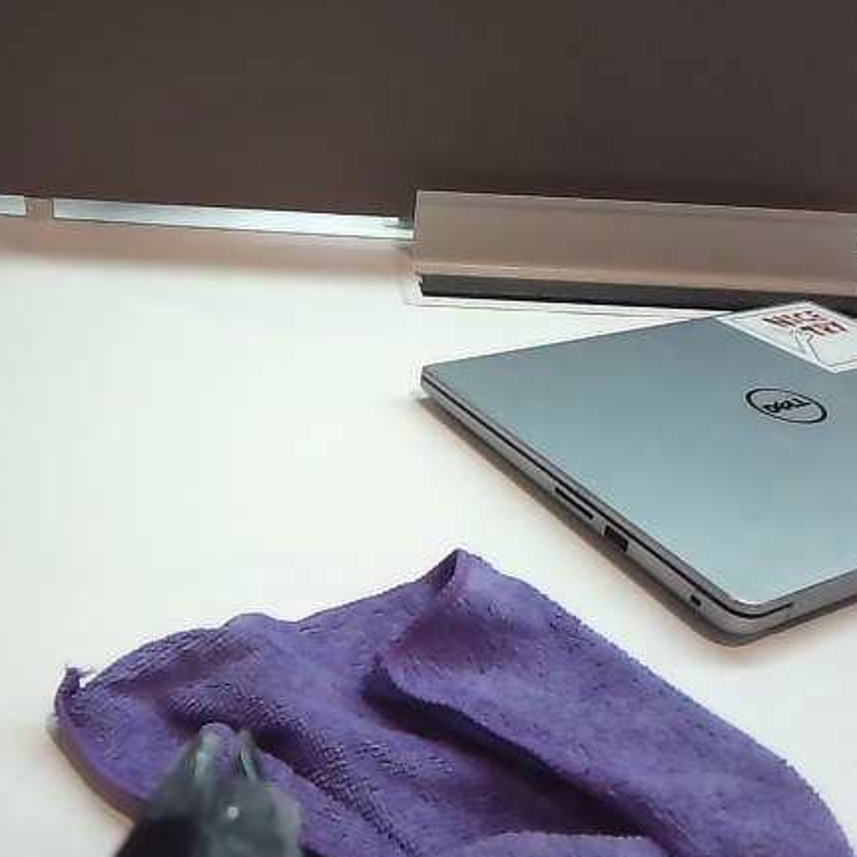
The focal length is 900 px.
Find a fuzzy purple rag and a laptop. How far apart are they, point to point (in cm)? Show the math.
Fuzzy purple rag: pixel (457, 736), depth ≈ 29.4 cm
Laptop: pixel (744, 449), depth ≈ 44.7 cm
Difference across the image ≈ 18.7 cm
Depth difference = 44.7 - 29.4 = 15.3 cm
Total distance = √(difference across the image² + depth difference²) = √(18.7² + 15.3²) = 24.2 cm
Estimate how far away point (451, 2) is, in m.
0.677
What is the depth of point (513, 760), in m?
0.280
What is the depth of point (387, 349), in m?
0.581
